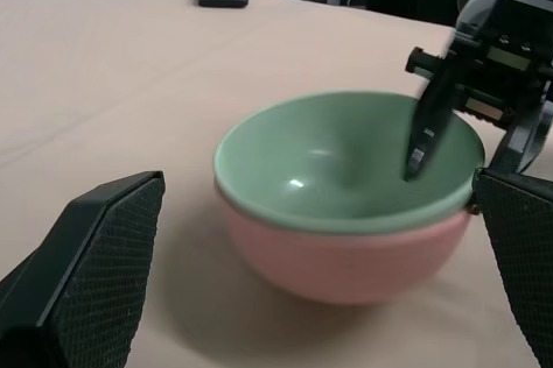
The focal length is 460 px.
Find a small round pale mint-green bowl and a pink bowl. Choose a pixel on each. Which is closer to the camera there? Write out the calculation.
Small round pale mint-green bowl: pixel (313, 163), depth ≈ 27.4 cm
Pink bowl: pixel (383, 256), depth ≈ 17.4 cm
Depths: 17.4 < 27.4
Closer: pink bowl
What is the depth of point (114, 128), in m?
0.37
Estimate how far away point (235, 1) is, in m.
0.72
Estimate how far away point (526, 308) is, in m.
0.08
